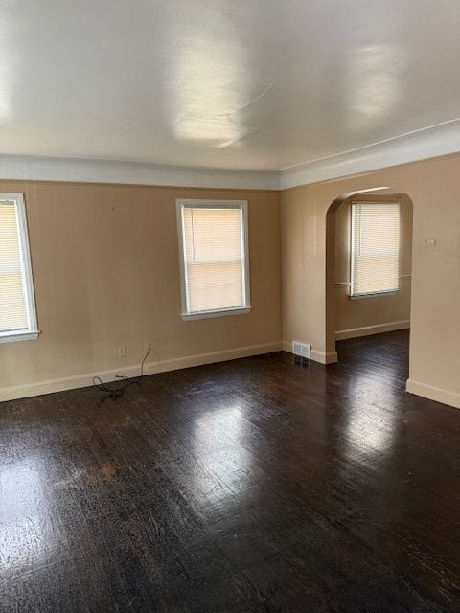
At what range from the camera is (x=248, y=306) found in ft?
19.6

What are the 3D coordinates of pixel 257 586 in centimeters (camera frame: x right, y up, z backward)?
(13, -132, -200)

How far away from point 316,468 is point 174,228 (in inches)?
132

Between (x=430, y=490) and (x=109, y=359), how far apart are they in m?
3.63

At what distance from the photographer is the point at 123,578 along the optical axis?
208 cm

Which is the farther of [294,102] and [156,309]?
[156,309]

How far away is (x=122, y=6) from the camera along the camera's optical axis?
5.43 feet

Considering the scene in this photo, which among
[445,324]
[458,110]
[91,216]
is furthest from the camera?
[91,216]

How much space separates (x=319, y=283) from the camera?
218 inches

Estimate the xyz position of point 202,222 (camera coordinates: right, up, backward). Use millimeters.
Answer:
(-352, 1082, -5488)

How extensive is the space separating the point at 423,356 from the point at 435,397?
0.40 metres

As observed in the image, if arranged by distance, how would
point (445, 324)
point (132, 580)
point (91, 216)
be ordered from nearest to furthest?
point (132, 580) < point (445, 324) < point (91, 216)

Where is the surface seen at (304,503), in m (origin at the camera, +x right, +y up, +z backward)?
(0.46, -1.22, -2.63)

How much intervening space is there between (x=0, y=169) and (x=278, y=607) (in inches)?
173

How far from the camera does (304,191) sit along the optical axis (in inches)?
222

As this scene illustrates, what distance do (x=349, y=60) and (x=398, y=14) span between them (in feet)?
1.46

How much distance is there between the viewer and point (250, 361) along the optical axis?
5.83 metres

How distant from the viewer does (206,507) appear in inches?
103

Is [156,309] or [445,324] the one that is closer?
[445,324]

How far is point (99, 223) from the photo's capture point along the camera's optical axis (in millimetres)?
4824

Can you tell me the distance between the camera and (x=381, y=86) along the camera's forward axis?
262cm

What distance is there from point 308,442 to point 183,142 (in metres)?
2.86

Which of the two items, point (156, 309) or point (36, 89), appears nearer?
point (36, 89)
